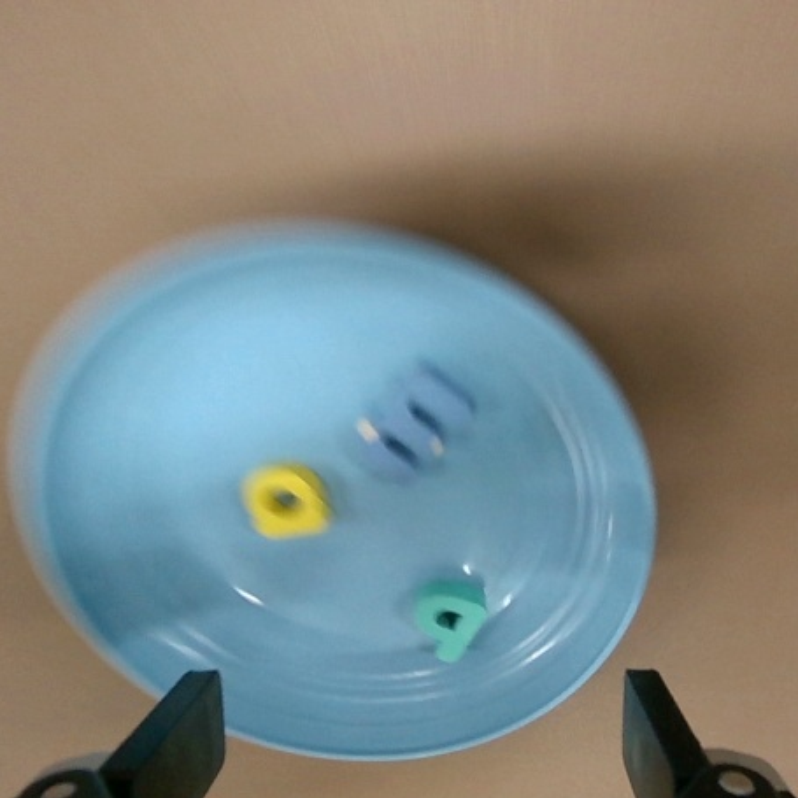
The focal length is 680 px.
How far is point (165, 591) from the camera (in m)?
0.245
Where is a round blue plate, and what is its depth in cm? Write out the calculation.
Pixel: (165, 404)
Edges: (14, 494), (653, 494)
Span in the image = 653 − 14 = 639 px
Real span ≈ 22.2 cm
Depth = focal length × real span ÷ span in the image = 680 × 22.2 ÷ 639 = 23.6 cm
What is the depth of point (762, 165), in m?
0.193
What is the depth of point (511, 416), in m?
0.218
